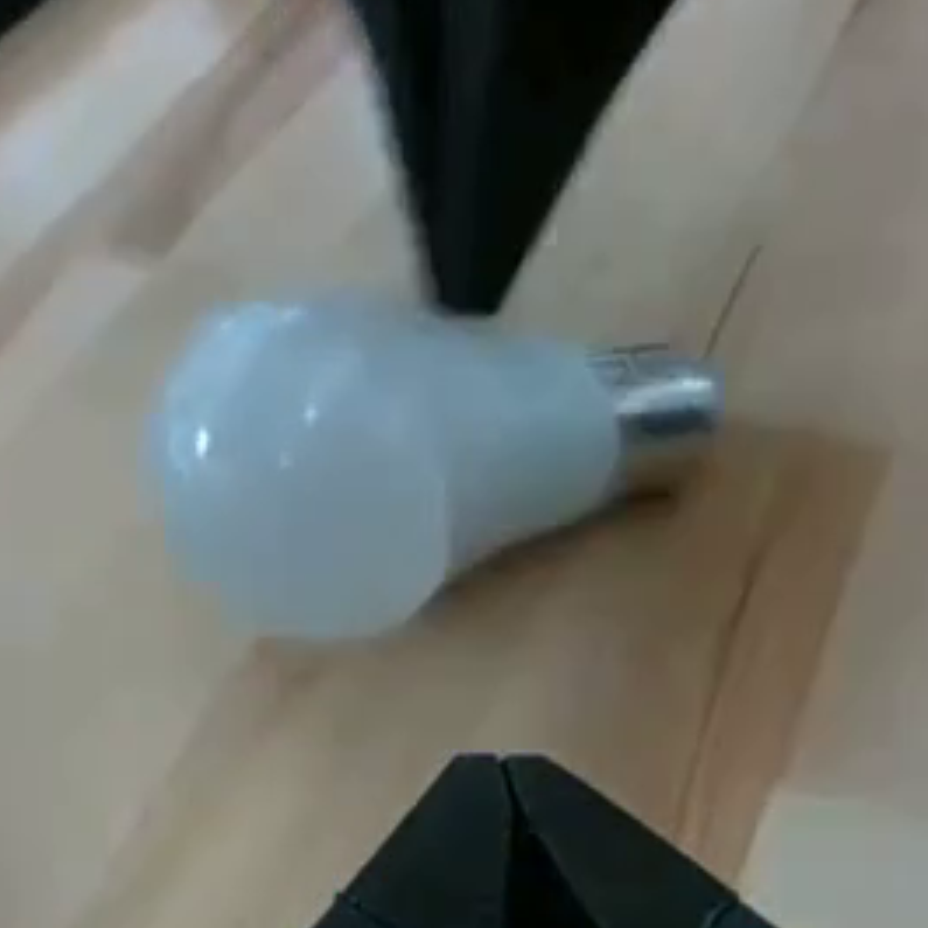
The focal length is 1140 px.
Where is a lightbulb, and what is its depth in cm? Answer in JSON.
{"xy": [383, 439], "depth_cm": 15.4}
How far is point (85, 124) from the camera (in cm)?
34.0
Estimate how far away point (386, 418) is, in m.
0.15
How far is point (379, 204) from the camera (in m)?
0.28
